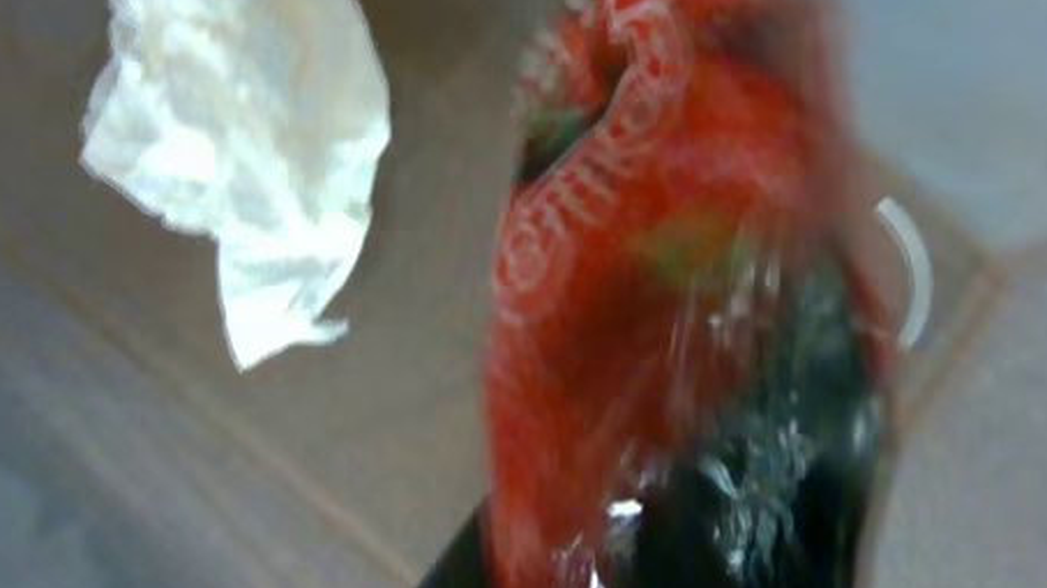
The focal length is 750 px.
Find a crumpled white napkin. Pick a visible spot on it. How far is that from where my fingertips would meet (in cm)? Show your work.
Where the fingertips would meet: pixel (579, 525), depth ≈ 9.5 cm
Crumpled white napkin: pixel (240, 107), depth ≈ 15.9 cm
Ahead = object depth − fingertip depth = 15.9 − 9.5 = 6.4 cm
Right of the fingertips ≈ -7.3 cm
Down from the fingertips ≈ -6.6 cm
Straight-line distance = √(ahead² + right² + down²) = √(6.4² + (-7.3)² + (-6.6)²) = 11.7 cm
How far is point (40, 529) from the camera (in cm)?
18.6
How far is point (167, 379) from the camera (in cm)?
19.0
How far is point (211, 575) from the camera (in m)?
0.185
